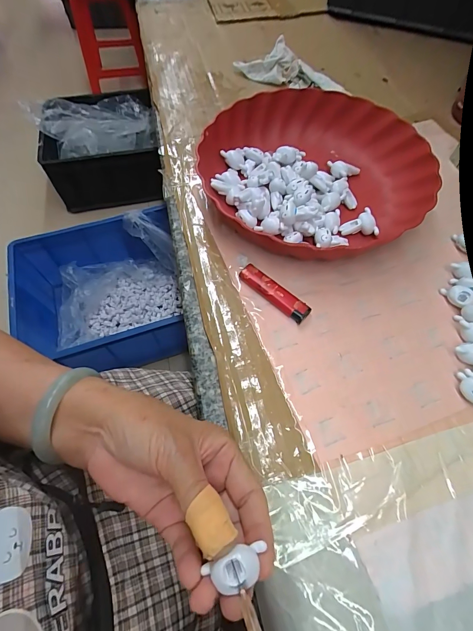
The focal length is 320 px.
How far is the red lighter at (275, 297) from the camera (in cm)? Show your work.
Edge pixels: (241, 269), (306, 317)
Real size: about 7.7 cm
Size in pixels = sqrt((306 - 241)^2 + (317 - 269)^2) = 81 px
Distance from the camera = focal length * real size / size in pixels = 320 * 7.7 / 81 = 30.4 cm
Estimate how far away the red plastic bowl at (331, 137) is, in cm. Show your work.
Edge pixels: (197, 174), (441, 175)
Real size: about 27.2 cm
Size in pixels = sqrt((441 - 197)^2 + (175 - 174)^2) = 244 px
Distance from the camera = focal length * real size / size in pixels = 320 * 27.2 / 244 = 35.7 cm
